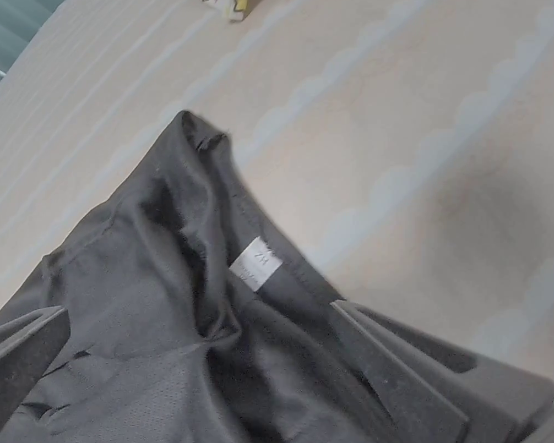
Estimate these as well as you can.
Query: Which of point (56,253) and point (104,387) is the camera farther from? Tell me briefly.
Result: Given point (56,253) and point (104,387), the farther one from the lens is point (56,253).
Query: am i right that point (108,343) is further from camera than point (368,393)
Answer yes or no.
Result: Yes.
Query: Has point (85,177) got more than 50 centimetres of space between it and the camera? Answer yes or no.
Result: No.
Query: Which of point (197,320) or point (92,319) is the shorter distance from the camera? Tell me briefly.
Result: The nearer to the camera, of point (197,320) and point (92,319), is point (197,320).
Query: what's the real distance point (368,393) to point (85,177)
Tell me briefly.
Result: Straight-line distance, point (368,393) to point (85,177): 26.7 centimetres.
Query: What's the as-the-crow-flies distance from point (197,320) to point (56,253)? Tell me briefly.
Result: The distance from point (197,320) to point (56,253) is 13.4 centimetres.
